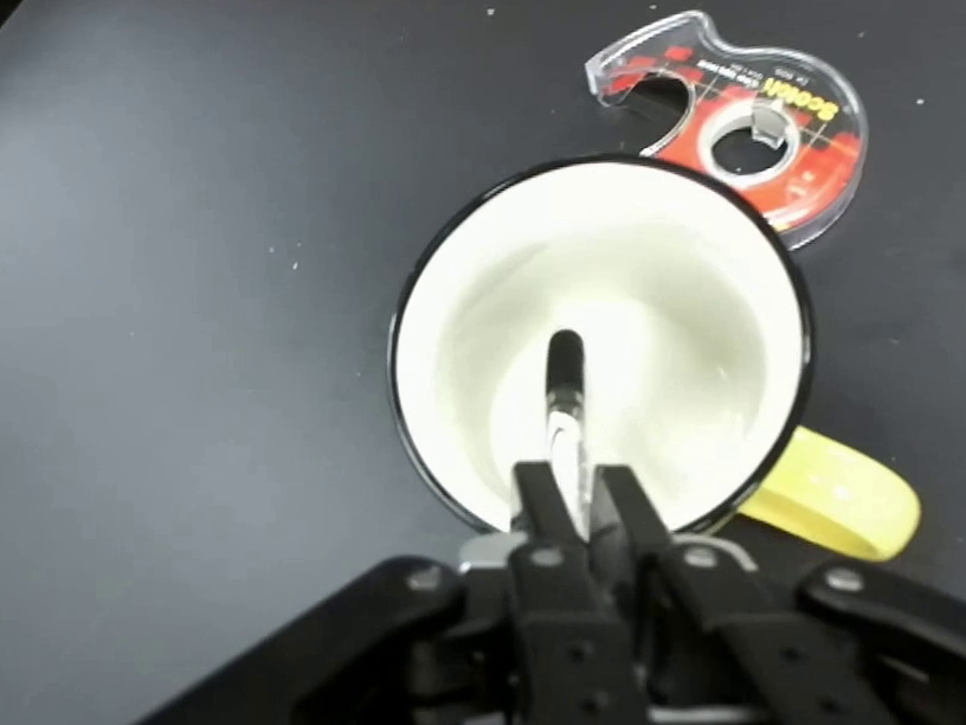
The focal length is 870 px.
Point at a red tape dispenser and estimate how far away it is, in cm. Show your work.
Pixel: (797, 146)
Endpoints: (621, 37), (857, 185)
Size in the image = √((857 − 621)² + (185 − 37)²) = 279 px
Real size ≈ 9.2 cm
Distance = focal length × real size ÷ size in the image = 870 × 9.2 ÷ 279 = 28.7 cm
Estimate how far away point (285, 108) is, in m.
0.347
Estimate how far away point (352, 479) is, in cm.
30.2
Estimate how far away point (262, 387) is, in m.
0.321
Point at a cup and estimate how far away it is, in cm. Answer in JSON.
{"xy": [477, 310], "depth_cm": 21.2}
